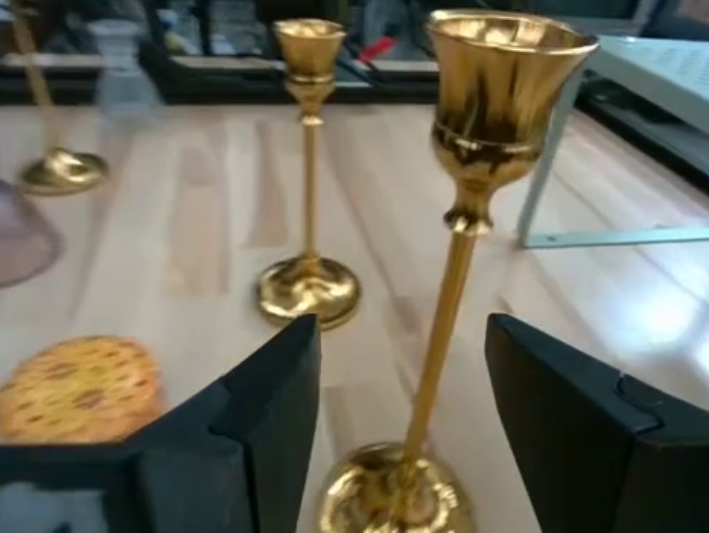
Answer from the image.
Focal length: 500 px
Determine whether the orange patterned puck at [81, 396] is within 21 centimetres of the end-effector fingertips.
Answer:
Yes
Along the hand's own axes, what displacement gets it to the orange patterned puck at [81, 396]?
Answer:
Left: 12.5 centimetres; down: 6.5 centimetres; forward: 6.8 centimetres
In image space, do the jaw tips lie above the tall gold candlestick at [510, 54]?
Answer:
No
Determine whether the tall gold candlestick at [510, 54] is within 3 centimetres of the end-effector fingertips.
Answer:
No
